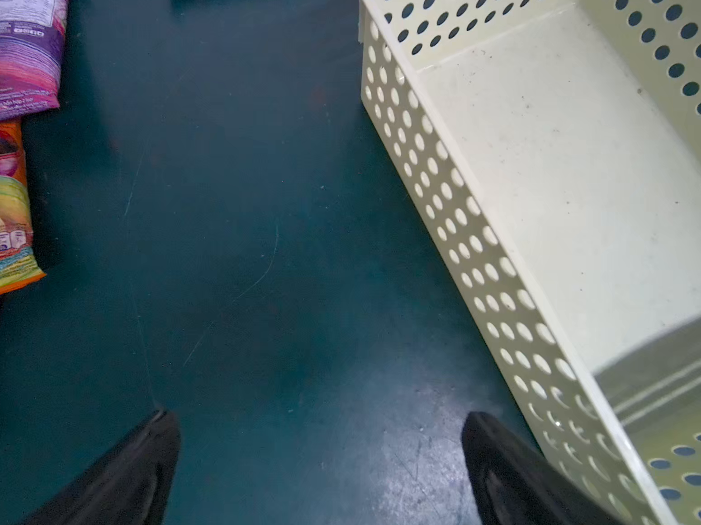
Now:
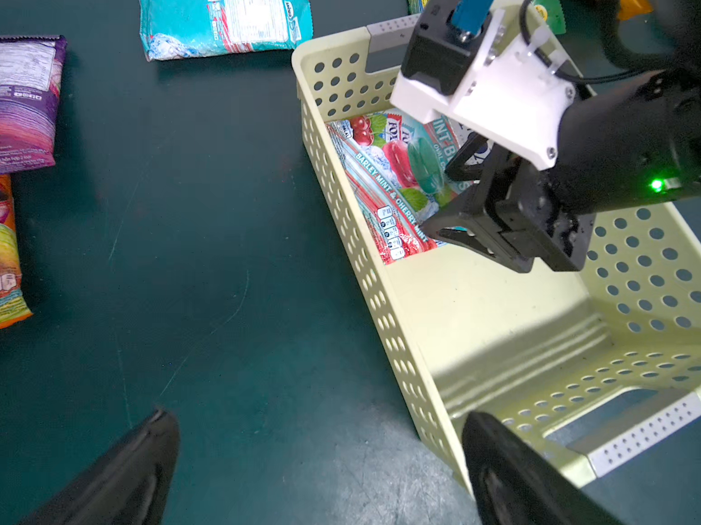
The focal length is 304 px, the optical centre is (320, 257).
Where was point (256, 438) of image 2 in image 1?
[290, 417]
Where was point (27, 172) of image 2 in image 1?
[33, 118]
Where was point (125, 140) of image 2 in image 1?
[138, 80]
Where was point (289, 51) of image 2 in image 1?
out of view
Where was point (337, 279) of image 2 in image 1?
[384, 235]
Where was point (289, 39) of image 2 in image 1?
out of view
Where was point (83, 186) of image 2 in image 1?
[95, 135]
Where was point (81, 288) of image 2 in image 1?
[96, 247]
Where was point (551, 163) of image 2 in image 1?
out of view
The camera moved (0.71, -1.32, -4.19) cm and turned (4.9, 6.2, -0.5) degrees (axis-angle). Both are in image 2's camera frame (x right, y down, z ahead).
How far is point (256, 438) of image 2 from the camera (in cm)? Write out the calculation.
Same point in image 1: (290, 417)
Lens distortion: small, but non-square pixels can throw off triangulation
Estimated depth ≈ 22.0 cm
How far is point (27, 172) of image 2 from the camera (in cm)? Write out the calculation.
Same point in image 1: (33, 118)
Lens distortion: small, but non-square pixels can throw off triangulation
Estimated depth ≈ 26.2 cm
